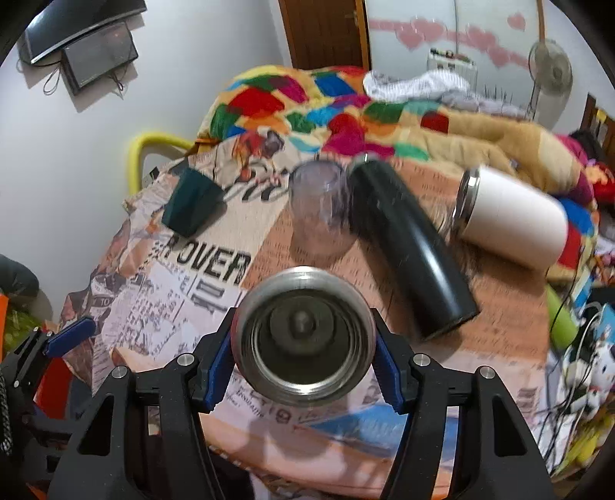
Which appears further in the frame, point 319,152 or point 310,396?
point 319,152

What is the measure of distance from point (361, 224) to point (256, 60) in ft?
7.793

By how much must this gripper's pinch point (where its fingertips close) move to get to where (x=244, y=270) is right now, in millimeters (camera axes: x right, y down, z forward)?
(-65, -18, 139)

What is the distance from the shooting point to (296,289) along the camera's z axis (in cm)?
8.7

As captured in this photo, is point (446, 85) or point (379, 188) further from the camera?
point (446, 85)

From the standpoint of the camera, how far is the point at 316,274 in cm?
8.9

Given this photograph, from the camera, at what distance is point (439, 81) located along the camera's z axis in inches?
22.41

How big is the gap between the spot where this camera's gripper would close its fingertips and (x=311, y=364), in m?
0.031

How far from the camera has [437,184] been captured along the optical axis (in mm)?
391

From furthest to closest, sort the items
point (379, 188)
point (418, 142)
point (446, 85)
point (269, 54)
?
1. point (269, 54)
2. point (446, 85)
3. point (418, 142)
4. point (379, 188)

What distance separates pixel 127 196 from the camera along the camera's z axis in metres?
1.029

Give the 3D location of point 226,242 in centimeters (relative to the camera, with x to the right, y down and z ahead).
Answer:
(-9.6, -1.6, 30.1)

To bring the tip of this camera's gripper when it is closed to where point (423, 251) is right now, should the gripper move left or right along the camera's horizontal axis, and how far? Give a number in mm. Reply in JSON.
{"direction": "right", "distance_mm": 96}

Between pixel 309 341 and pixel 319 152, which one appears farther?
pixel 319 152

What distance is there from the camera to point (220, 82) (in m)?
1.416

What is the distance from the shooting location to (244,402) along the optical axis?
0.186m

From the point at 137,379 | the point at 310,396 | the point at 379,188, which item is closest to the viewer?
the point at 137,379

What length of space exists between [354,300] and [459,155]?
21.45 inches

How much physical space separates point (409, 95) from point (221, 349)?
0.860 m

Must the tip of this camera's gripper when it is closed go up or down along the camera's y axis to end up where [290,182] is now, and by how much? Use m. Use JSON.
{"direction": "up", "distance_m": 0.103}

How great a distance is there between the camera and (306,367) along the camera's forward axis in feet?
0.334

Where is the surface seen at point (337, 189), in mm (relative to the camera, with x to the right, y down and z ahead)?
(32, -56, 199)

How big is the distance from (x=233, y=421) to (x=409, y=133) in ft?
2.180

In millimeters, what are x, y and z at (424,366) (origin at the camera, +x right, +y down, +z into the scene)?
(44, 40, 70)

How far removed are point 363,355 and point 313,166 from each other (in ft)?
0.585

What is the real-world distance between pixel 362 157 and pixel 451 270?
0.518 feet

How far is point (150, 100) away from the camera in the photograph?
3.133 ft
